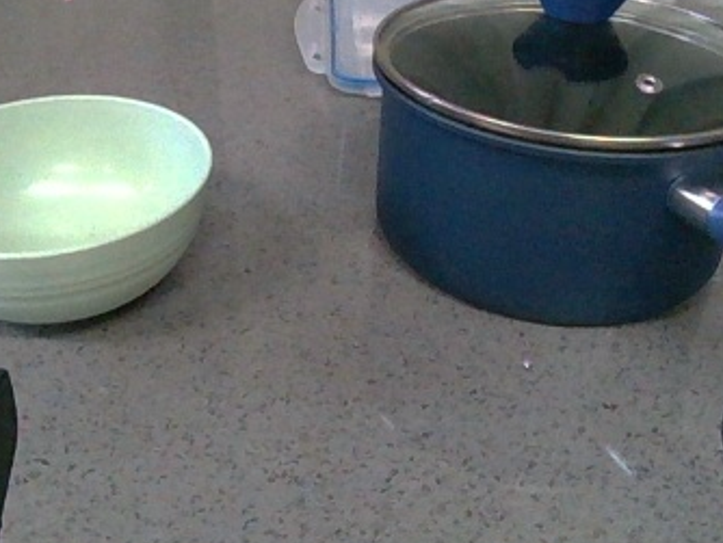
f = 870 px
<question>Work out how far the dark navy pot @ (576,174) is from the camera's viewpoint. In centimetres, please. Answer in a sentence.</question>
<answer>The depth of the dark navy pot @ (576,174) is 31.3 centimetres.</answer>
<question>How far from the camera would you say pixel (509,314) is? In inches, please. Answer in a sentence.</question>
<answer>From the lens, pixel (509,314) is about 14.3 inches away.</answer>
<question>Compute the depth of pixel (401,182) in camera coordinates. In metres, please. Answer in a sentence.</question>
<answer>From the viewpoint of this photo, pixel (401,182) is 0.373 metres away.</answer>
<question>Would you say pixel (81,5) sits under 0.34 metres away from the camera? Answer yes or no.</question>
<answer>no</answer>
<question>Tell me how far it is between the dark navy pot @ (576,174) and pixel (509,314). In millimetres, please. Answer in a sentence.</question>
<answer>The actual distance between the dark navy pot @ (576,174) and pixel (509,314) is close to 75 millimetres.</answer>
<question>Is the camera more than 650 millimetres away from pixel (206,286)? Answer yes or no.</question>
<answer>no</answer>
